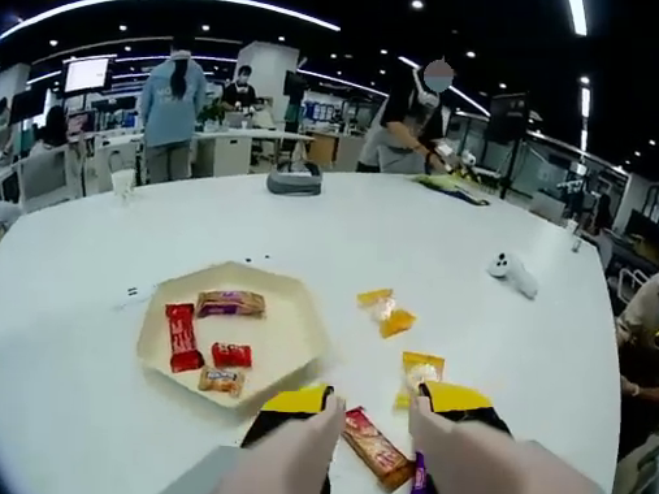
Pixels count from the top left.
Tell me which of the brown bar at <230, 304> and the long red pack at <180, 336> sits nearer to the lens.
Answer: long red pack
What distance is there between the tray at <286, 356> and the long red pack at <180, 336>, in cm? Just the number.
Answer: 11.7
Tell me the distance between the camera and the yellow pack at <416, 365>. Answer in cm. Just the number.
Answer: 26.2
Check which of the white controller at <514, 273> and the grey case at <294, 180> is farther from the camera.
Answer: grey case
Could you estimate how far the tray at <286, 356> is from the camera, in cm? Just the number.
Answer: 26.9
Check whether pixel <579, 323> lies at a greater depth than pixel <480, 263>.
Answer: No
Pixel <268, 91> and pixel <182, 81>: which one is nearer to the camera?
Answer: pixel <182, 81>
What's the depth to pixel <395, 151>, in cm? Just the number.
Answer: 146.9
